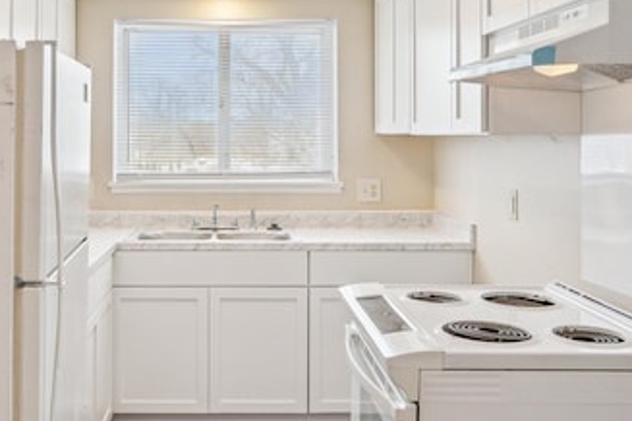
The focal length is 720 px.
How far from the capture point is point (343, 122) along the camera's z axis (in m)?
3.94

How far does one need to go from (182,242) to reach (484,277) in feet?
4.30

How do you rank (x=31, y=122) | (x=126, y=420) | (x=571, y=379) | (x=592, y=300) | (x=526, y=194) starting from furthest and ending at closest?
(x=126, y=420), (x=526, y=194), (x=592, y=300), (x=571, y=379), (x=31, y=122)

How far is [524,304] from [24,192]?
4.92ft

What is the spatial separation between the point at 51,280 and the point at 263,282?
5.86 ft

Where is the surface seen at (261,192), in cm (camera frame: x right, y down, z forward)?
(-30, -10, 390)

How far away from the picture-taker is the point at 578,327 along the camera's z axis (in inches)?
76.2

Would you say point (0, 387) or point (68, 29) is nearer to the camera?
point (0, 387)

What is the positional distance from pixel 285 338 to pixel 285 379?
18 centimetres

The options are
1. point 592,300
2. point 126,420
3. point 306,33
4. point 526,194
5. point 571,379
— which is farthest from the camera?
point 306,33

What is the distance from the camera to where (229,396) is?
3245 millimetres

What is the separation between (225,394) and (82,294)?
1435 millimetres

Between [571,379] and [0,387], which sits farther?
[571,379]

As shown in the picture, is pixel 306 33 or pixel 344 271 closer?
pixel 344 271

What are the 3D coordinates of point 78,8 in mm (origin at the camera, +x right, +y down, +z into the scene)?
(-1284, -1091, 3699)

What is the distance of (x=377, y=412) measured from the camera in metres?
1.87

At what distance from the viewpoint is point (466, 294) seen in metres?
2.36

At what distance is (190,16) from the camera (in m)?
3.79

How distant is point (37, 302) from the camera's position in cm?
143

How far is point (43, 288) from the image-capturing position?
56.6 inches

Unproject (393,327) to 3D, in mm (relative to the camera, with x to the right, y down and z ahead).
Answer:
(191, 296, 1920)

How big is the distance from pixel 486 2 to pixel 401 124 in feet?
3.73

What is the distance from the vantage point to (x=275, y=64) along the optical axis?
392cm
